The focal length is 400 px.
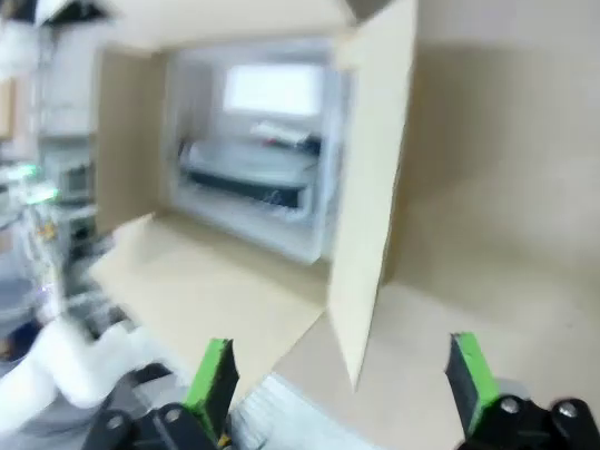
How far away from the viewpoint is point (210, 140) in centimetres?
59.5

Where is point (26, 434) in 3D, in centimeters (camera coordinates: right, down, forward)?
(-252.8, 189.2, 271.6)

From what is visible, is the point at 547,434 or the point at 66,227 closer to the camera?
the point at 547,434

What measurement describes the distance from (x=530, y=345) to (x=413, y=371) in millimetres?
138

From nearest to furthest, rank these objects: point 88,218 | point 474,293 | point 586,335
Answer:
point 586,335
point 474,293
point 88,218

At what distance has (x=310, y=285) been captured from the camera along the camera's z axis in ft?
1.29

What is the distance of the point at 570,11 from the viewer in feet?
0.82

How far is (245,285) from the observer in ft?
1.34

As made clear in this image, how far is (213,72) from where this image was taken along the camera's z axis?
567 mm

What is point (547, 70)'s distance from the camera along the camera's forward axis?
278 millimetres

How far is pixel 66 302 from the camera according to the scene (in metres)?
2.13

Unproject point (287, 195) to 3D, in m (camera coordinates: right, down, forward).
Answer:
(-0.013, -0.030, 0.415)

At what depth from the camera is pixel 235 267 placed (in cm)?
43.9

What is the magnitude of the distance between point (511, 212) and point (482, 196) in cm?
3.1

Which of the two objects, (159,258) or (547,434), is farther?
(159,258)

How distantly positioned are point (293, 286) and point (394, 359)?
0.15 m

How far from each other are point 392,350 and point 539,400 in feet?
0.57

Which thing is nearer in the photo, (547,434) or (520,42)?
(547,434)

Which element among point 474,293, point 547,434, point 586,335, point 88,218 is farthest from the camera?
point 88,218

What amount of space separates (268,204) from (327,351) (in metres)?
0.21

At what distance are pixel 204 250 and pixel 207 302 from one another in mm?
93

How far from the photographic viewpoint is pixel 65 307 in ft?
7.17

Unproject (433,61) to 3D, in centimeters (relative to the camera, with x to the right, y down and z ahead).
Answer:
(12.6, -15.6, 35.0)
